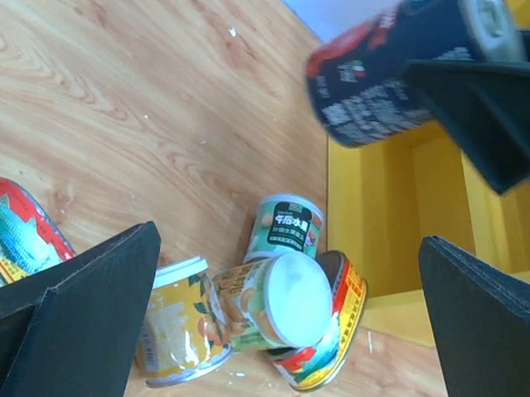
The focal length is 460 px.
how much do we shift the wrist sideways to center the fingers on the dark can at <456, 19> right 78 mm
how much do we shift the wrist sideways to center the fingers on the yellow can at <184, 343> left 70 mm
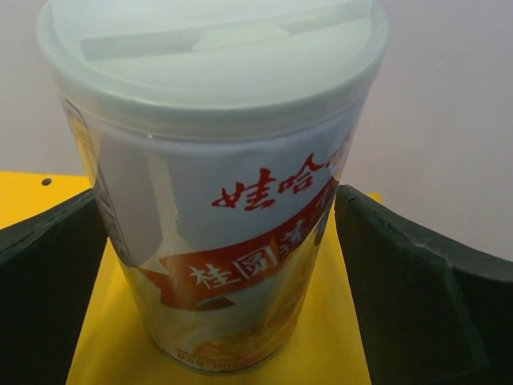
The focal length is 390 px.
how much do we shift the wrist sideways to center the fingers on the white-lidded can right 9 mm
